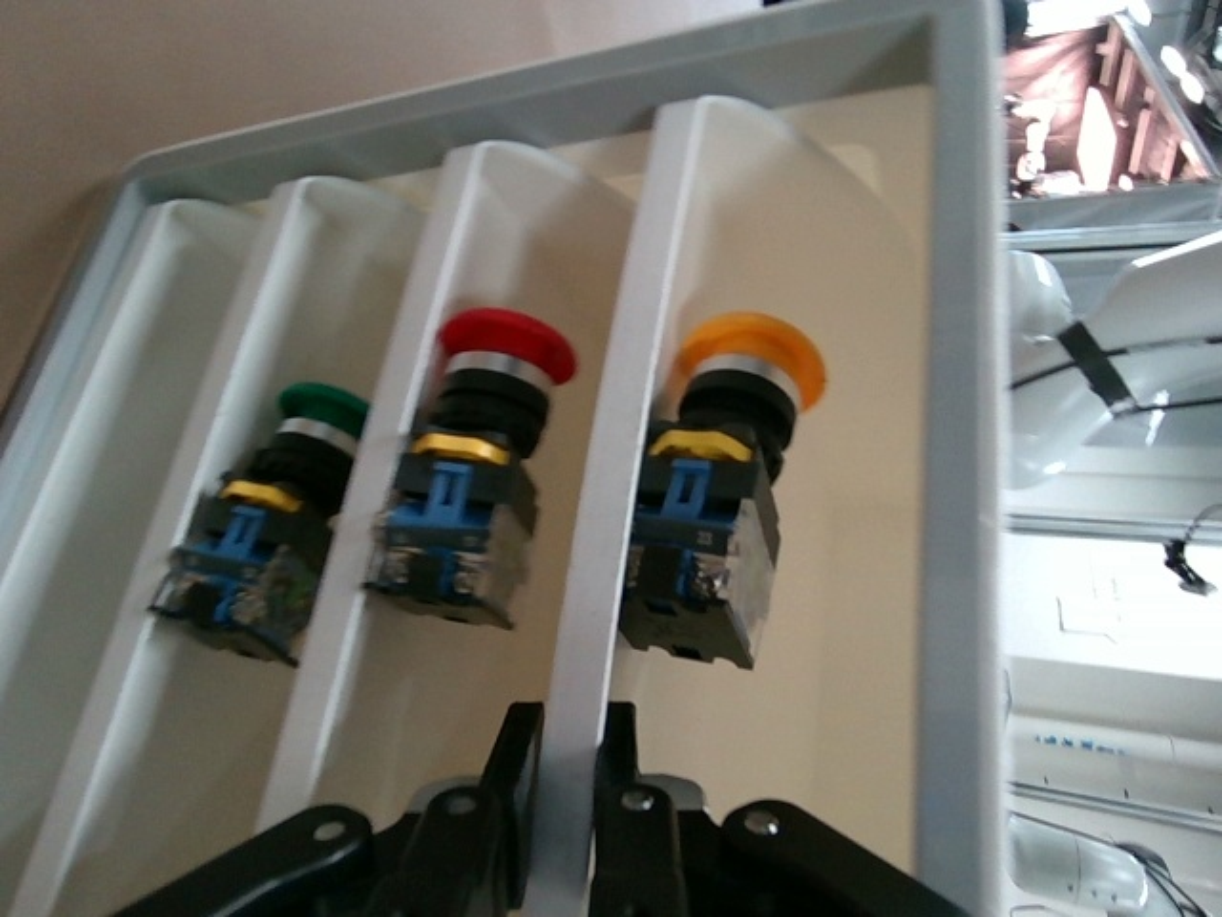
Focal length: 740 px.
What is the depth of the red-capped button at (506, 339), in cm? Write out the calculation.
True span ≈ 3.5 cm
Opposite edges: (446, 324), (575, 357)
Span in pixels = sqrt((575 - 446)^2 + (357 - 324)^2) = 133 px
Distance from the camera = focal length * true span / span in pixels = 740 * 3.5 / 133 = 19.5 cm
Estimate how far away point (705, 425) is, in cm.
16.6
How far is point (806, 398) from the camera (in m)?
0.182
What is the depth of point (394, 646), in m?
0.179
